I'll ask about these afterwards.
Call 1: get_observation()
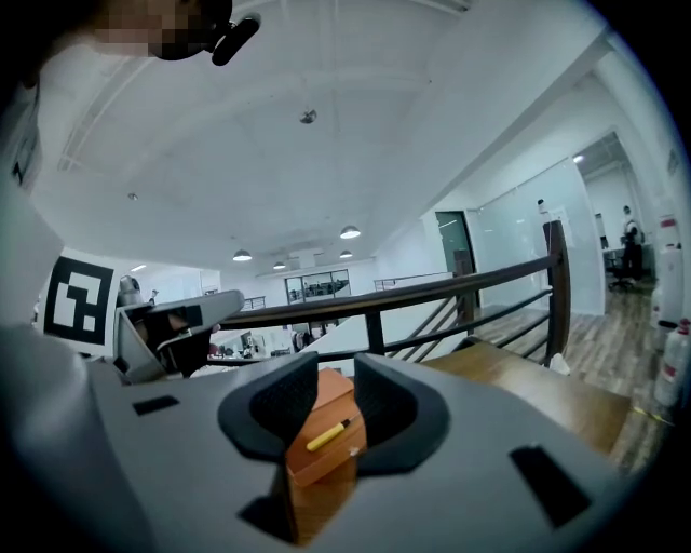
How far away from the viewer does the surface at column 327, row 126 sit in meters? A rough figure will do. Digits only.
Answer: 1.9
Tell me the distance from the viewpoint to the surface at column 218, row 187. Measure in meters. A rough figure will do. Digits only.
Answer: 2.5
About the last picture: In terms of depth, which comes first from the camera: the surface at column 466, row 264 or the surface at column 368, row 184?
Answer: surface at column 466, row 264
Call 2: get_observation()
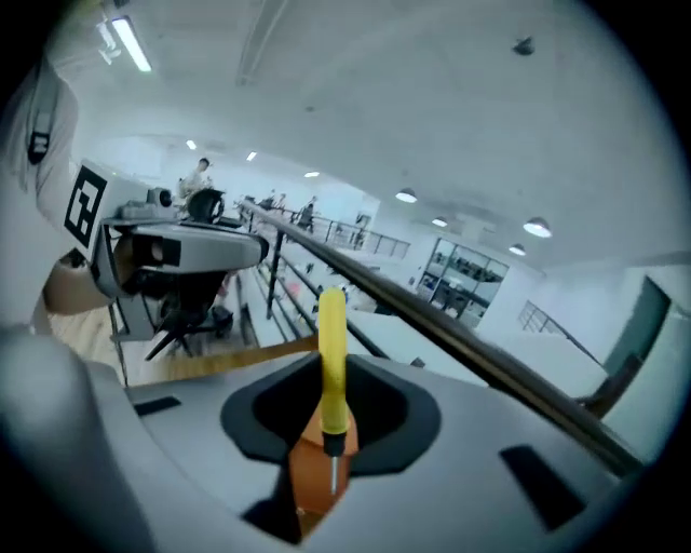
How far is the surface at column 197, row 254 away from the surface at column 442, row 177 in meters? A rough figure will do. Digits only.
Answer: 4.8
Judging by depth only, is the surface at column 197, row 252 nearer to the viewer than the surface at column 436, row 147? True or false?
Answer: true
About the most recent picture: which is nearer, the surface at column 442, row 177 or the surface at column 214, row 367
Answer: surface at column 214, row 367
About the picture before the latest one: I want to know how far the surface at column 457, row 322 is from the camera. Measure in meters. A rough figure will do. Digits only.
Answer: 2.0
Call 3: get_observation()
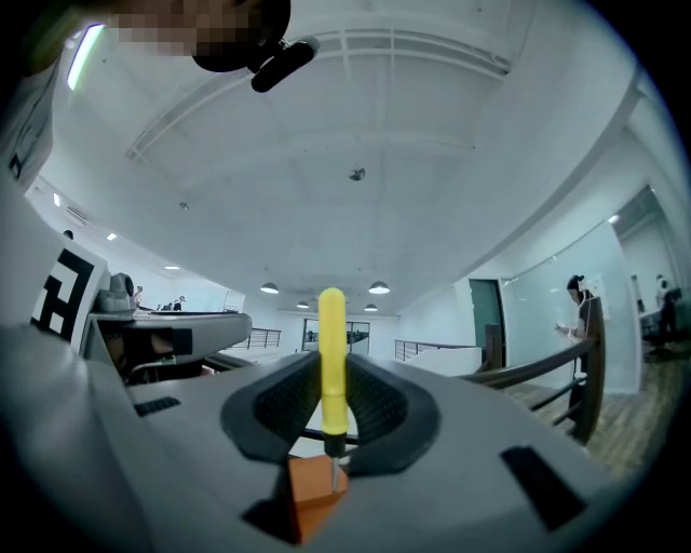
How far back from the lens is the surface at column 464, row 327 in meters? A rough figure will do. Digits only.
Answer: 2.6
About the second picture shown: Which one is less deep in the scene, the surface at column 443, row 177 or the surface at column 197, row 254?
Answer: surface at column 197, row 254
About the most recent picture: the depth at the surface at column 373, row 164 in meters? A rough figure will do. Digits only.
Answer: 2.0
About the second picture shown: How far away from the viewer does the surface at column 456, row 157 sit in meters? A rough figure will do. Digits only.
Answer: 2.4
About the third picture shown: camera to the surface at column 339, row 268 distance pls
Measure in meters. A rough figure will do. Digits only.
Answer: 4.8
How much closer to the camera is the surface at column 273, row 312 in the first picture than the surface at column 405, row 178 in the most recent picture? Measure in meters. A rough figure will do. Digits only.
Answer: 1.6
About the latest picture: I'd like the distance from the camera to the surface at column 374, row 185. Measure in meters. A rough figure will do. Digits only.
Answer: 2.4
